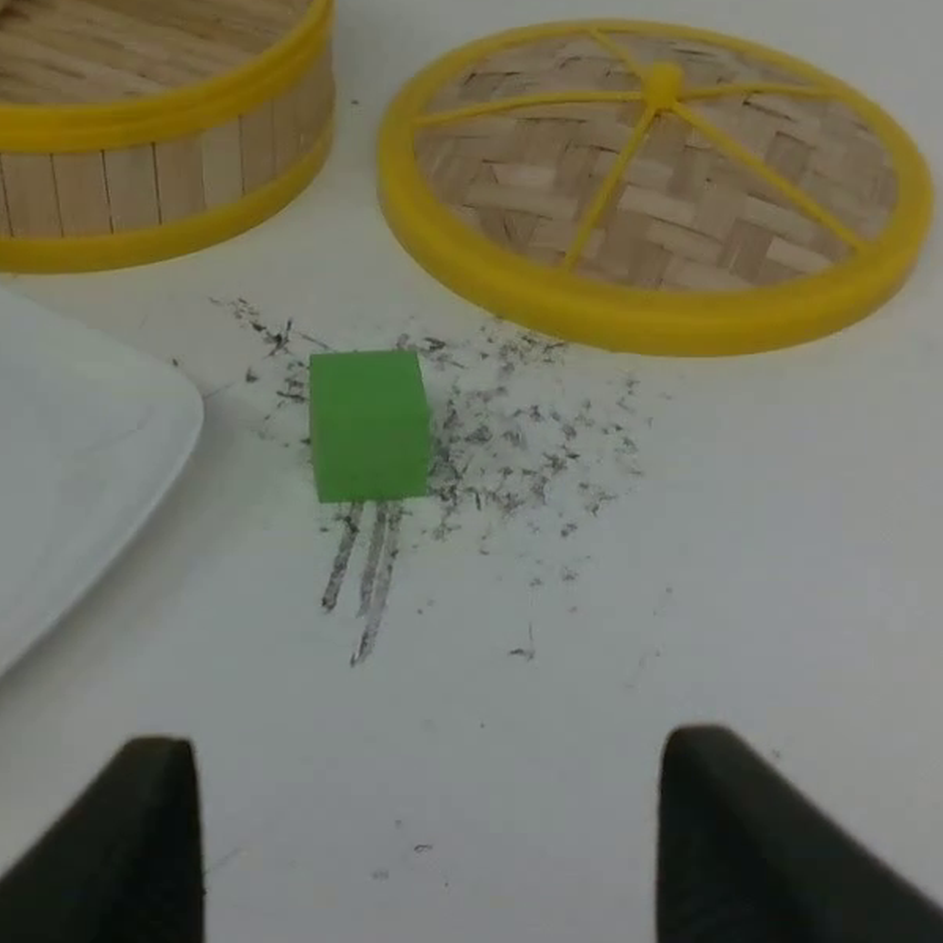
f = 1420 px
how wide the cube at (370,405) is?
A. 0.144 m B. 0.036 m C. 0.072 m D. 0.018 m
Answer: B
